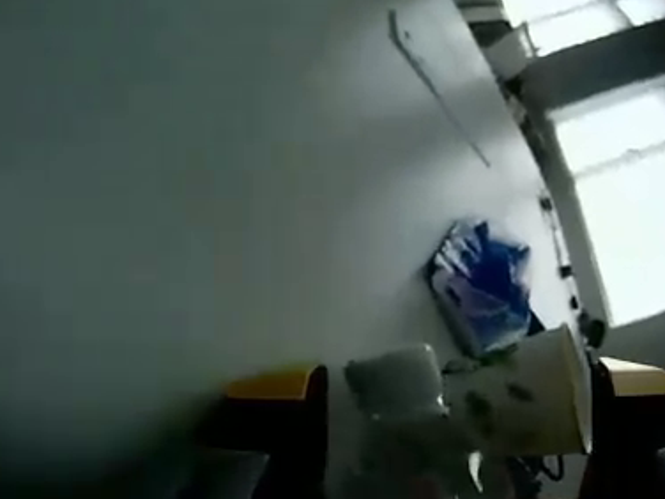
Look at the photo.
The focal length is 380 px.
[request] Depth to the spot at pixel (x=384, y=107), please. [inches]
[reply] Around 11.4 in
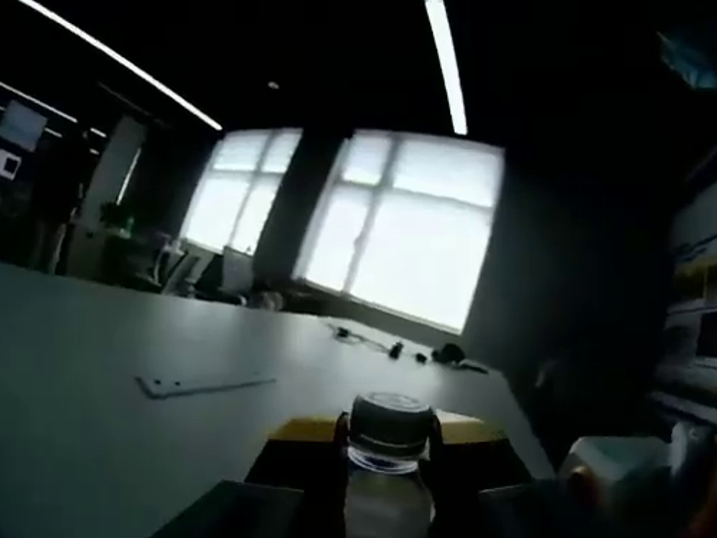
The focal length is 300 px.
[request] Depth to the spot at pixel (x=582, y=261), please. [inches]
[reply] Around 78.0 in
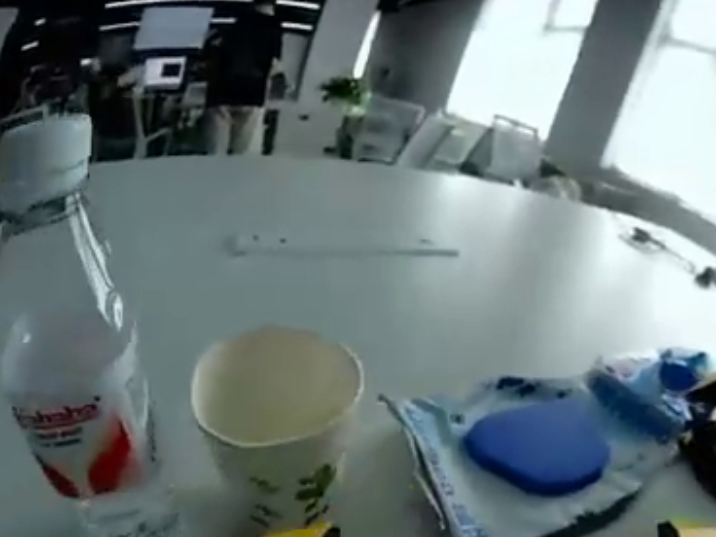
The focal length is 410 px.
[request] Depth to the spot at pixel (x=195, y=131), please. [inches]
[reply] Around 109.1 in
